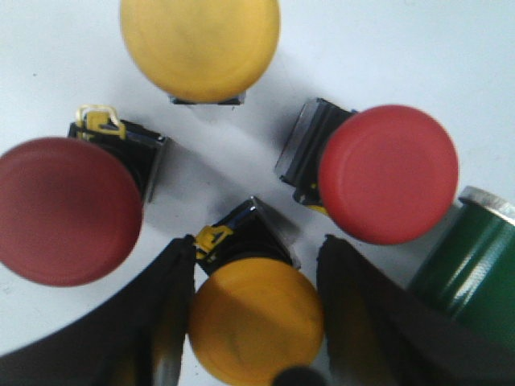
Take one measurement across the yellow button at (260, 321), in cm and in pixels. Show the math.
Real size: about 3.6 cm
Opposite edges: (190, 321), (322, 321)
Size in the image = 322 - 190 = 132 px
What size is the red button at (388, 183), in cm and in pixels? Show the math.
Real size: about 3.8 cm
Opposite edges: (388, 105), (388, 244)
Size in the image = 244 - 105 = 139 px
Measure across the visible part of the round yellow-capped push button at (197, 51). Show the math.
Real size: about 3.5 cm
Opposite edges: (129, 51), (273, 51)
Size in the image = 273 - 129 = 144 px
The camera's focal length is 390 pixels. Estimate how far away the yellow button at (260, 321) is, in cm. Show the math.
Distance from the camera = focal length * real size / size in the image = 390 * 3.6 / 132 = 10.6 cm
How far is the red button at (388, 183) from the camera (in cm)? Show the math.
Distance from the camera = focal length * real size / size in the image = 390 * 3.8 / 139 = 10.7 cm
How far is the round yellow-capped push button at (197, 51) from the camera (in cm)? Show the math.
Distance from the camera = focal length * real size / size in the image = 390 * 3.5 / 144 = 9.5 cm
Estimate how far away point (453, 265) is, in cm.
12.4
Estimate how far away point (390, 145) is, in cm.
10.4
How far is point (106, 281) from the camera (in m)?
0.178
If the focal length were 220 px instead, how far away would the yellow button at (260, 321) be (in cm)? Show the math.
Distance from the camera = focal length * real size / size in the image = 220 * 3.6 / 132 = 6.0 cm
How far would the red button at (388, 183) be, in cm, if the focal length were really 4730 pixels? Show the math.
Distance from the camera = focal length * real size / size in the image = 4730 * 3.8 / 139 = 129.3 cm
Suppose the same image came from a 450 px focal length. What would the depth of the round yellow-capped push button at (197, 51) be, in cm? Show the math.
Distance from the camera = focal length * real size / size in the image = 450 * 3.5 / 144 = 10.9 cm
